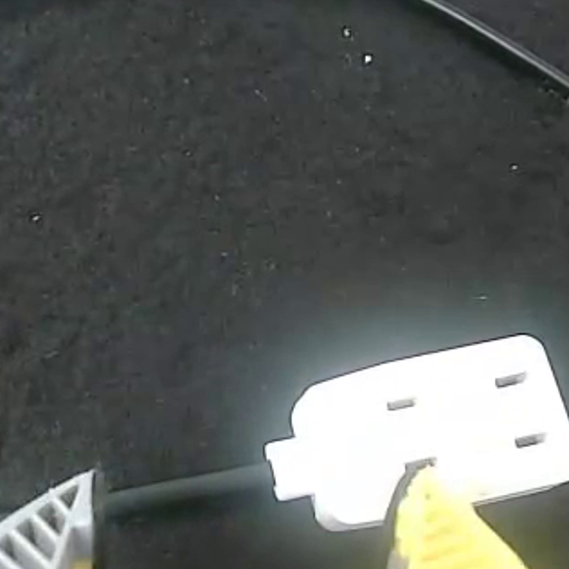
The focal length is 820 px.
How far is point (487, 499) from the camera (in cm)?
14.9
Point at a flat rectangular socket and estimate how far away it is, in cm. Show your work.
Pixel: (431, 431)
Edge pixels: (270, 466), (563, 406)
Size in the image = √((563 - 270)² + (466 - 406)²) = 299 px
Real size ≈ 5.6 cm
Distance = focal length · real size / size in the image = 820 · 5.6 / 299 = 15.4 cm
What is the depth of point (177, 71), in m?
0.195
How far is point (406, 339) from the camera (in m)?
0.177
